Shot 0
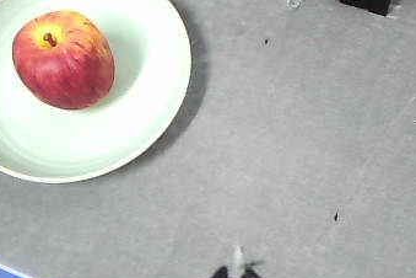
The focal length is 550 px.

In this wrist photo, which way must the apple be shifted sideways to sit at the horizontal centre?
right

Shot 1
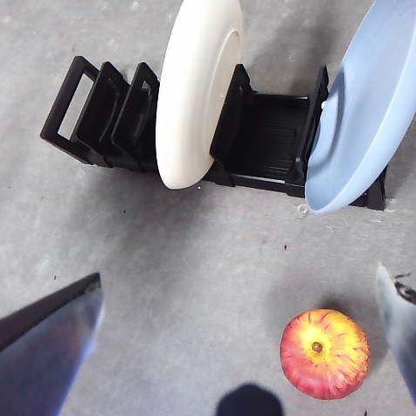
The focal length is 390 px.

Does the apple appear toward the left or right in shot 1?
right

